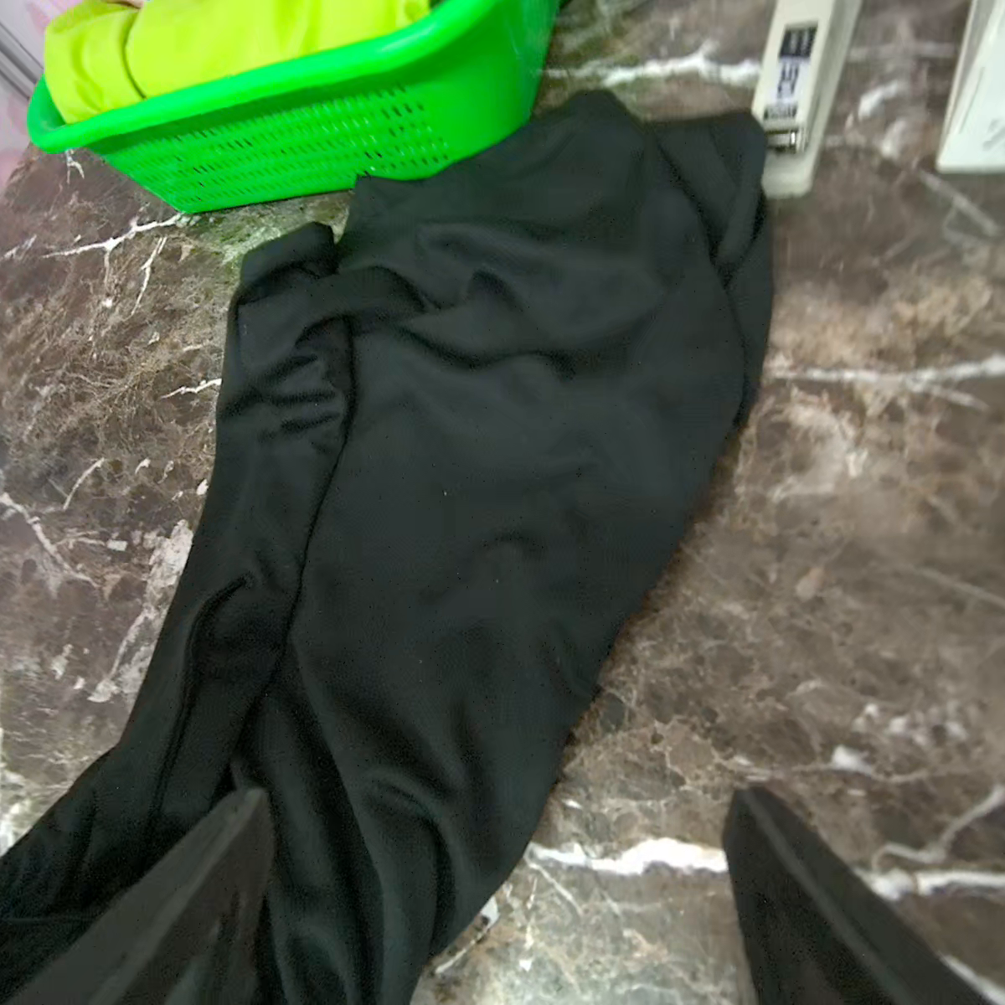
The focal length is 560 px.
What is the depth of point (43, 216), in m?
0.556
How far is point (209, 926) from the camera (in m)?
0.073
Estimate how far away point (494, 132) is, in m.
0.321
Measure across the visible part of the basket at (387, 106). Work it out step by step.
True size: about 29.7 cm
Edges: (100, 155), (542, 66)
Size in pixels = sqrt((542 - 100)^2 + (155 - 66)^2) = 451 px
